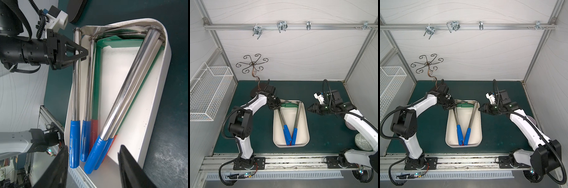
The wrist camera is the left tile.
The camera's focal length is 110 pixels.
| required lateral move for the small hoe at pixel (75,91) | Left |
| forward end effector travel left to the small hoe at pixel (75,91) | 19.4 cm |
